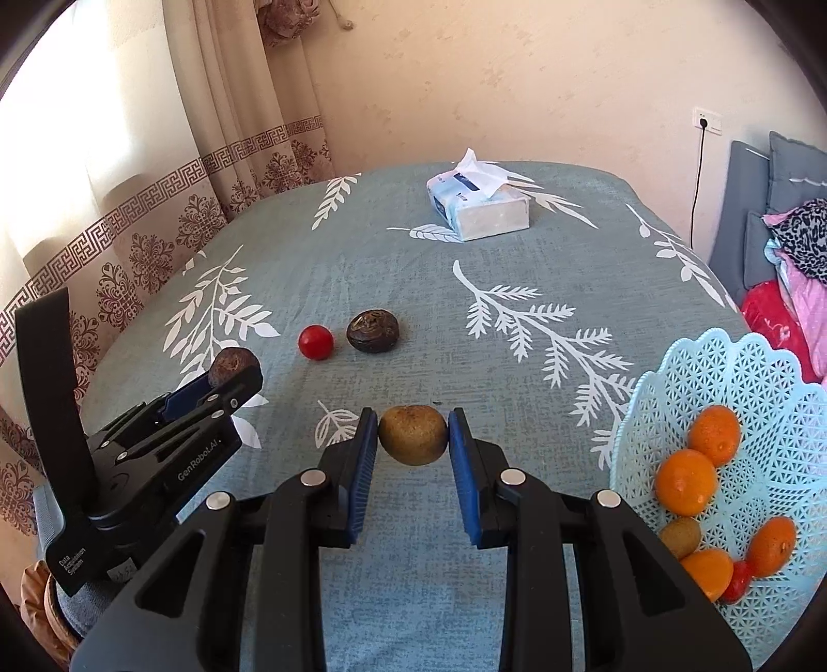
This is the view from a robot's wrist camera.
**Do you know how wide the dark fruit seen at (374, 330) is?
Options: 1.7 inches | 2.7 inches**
1.7 inches

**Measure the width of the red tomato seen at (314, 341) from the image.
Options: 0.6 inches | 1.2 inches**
1.2 inches

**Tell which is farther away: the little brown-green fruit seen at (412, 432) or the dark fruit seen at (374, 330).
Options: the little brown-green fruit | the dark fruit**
the dark fruit

